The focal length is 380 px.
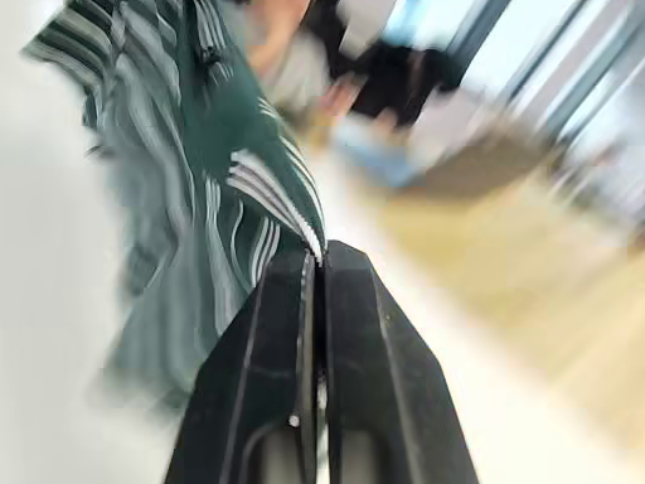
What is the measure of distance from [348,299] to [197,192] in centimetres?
11.2

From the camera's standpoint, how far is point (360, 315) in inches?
2.59

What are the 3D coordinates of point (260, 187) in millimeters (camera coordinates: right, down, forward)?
(-18, -15, 107)

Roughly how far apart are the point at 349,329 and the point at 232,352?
0.77 inches

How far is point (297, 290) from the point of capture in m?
0.071

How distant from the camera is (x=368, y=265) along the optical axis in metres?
0.079

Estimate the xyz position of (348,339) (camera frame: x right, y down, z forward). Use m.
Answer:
(0.004, 0.016, 0.062)

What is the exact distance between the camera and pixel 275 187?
0.105 meters

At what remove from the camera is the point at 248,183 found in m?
0.111

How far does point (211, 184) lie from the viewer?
0.468ft

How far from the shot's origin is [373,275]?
2.97 inches

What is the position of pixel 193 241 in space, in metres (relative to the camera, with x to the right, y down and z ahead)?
(-0.060, 0.000, 0.175)

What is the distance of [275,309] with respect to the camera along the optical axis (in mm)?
66

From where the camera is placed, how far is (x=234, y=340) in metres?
0.062
